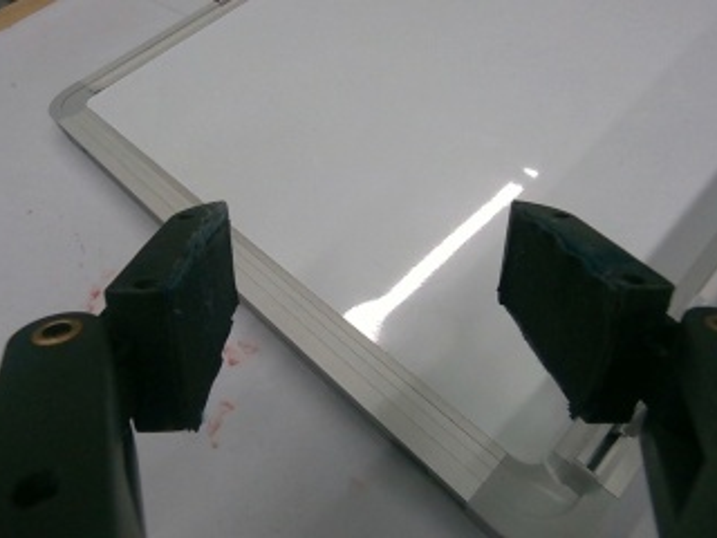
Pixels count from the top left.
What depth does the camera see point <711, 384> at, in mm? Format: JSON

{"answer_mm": 63}

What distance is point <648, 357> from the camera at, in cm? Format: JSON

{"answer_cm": 7.8}

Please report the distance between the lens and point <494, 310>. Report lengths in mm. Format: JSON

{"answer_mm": 157}

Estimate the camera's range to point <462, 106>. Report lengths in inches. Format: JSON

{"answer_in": 8.3}

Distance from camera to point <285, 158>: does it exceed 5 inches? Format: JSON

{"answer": true}

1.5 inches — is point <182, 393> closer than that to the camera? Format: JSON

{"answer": false}

